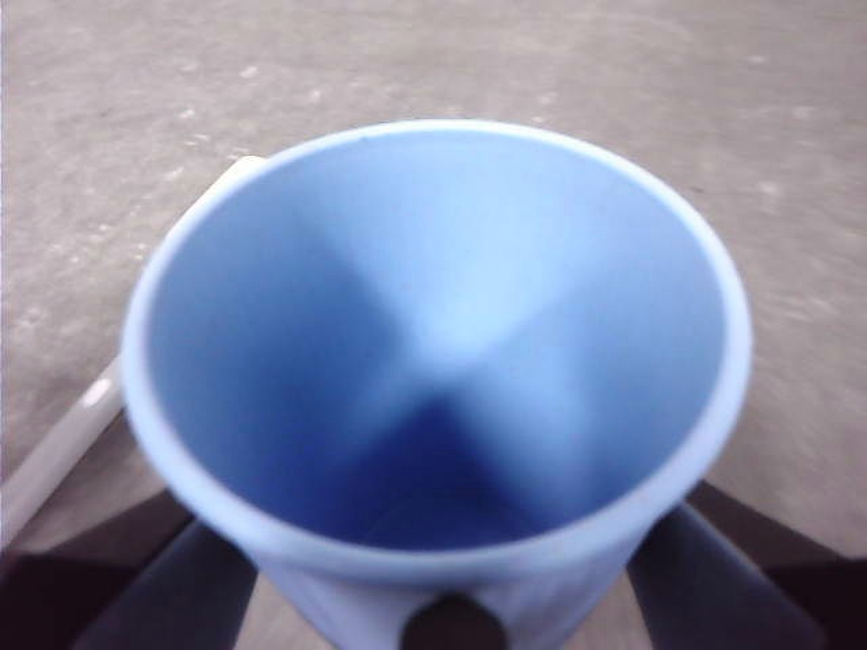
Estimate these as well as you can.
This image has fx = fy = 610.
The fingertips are 118 millimetres off the floor.
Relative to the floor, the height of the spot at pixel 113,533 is 167 millimetres.
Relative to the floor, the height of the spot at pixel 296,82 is 0 millimetres.
